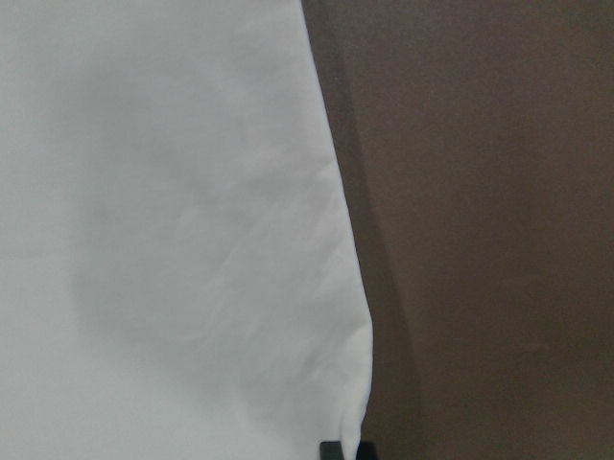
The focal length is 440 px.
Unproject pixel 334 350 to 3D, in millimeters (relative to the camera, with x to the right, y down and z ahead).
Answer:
(9, 43, 155)

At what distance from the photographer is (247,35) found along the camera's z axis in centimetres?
15.7

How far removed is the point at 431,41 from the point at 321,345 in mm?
112

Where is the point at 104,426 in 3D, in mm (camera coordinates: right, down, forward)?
(-75, 73, 162)

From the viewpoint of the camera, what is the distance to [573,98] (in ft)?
0.489

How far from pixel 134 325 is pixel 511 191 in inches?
5.55

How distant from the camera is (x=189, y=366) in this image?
16.0cm

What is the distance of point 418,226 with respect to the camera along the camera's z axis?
15.3 cm

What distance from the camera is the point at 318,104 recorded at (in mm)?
156

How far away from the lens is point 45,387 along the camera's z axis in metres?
0.164

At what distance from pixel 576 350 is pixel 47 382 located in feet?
0.618

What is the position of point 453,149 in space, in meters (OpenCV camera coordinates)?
(0.050, -0.027, 0.152)

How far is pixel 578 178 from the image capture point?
0.149 metres

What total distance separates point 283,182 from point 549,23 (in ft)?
0.345

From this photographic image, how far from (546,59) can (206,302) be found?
144 millimetres

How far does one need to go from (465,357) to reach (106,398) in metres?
0.130

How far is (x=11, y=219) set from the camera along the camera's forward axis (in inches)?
6.49

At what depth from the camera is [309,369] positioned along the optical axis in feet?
0.510
